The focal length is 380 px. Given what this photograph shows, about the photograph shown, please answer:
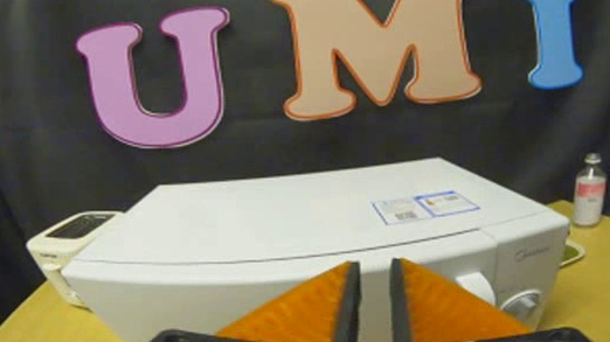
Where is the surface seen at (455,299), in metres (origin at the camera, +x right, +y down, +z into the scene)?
(0.043, 0.045, 0.100)

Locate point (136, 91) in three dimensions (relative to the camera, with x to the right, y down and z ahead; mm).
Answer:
(-313, -151, 618)

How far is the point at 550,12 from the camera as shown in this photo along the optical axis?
0.528 metres

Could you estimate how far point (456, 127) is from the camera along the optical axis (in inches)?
24.49

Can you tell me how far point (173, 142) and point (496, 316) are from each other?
2.091 ft

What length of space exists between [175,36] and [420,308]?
64.1cm

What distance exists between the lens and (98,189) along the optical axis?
0.650 m

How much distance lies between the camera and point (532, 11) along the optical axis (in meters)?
0.557

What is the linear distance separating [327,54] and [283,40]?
8.5 centimetres

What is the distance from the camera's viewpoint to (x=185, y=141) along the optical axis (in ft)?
2.111

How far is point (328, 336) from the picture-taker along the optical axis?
85mm

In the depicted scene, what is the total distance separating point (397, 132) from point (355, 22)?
22.8cm

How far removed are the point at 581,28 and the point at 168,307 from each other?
2.715ft

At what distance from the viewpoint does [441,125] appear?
623 mm

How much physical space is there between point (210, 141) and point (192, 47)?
19.1 centimetres

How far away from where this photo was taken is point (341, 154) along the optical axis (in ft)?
2.123

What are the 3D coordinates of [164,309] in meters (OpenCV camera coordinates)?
(-0.104, 0.114, 0.238)

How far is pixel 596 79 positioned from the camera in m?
0.550
